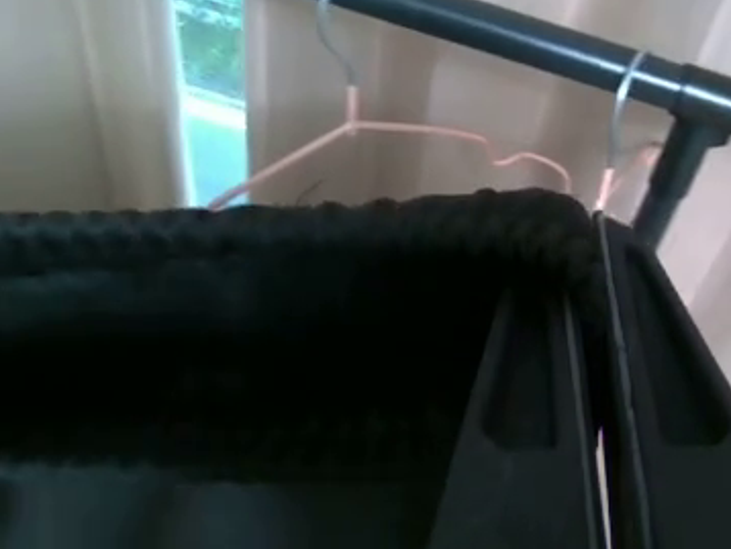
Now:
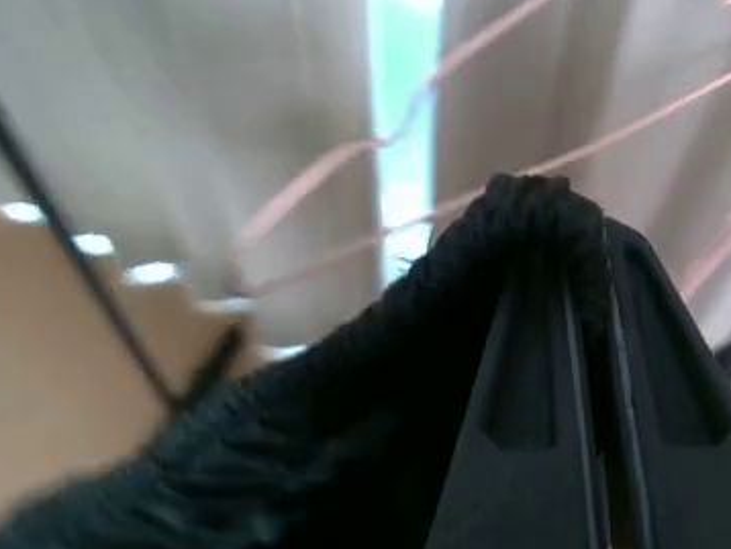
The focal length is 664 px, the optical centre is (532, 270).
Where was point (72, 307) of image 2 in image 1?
out of view
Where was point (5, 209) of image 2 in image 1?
out of view
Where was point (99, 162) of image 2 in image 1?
out of view
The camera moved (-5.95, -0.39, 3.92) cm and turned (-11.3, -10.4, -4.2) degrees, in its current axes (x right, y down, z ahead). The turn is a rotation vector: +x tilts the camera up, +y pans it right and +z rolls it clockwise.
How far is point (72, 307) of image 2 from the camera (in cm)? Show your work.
Same point in image 1: out of view, so can't triangulate
Depth ≈ 133.8 cm
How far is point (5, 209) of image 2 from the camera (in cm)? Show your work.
Same point in image 1: out of view, so can't triangulate
Depth ≈ 142.2 cm
